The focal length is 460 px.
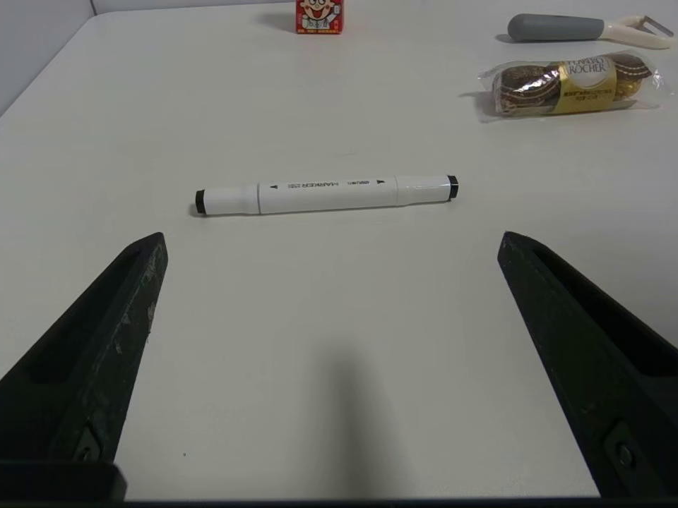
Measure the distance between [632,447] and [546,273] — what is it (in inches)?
1.71

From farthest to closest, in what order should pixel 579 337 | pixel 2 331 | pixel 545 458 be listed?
pixel 2 331 > pixel 545 458 > pixel 579 337

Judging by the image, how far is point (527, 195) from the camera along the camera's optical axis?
0.34 metres

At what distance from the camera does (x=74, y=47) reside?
536 mm

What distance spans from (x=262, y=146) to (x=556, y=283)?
306mm

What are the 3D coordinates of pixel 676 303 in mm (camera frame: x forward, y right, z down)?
(272, 187, 28)

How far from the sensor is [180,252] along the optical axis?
0.29 metres

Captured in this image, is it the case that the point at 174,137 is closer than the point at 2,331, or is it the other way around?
the point at 2,331

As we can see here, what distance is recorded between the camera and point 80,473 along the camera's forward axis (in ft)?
0.21

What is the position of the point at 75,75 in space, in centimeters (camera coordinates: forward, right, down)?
(48.1, -29.7, -20.1)

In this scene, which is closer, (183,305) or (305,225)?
(183,305)

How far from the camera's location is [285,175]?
1.156ft

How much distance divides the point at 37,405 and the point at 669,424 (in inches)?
4.32

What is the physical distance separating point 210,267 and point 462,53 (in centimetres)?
39.0

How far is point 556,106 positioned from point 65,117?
450mm

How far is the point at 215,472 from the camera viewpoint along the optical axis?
204 mm

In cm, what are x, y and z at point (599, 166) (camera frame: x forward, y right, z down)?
(36.3, 19.5, -6.6)

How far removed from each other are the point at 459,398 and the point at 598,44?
0.49m

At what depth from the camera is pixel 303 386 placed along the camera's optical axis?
0.23 metres

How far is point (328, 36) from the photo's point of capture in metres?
0.55

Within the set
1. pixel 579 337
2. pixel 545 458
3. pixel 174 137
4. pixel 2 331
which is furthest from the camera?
pixel 174 137

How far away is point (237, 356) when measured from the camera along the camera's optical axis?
24.4cm

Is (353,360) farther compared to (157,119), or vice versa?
(157,119)
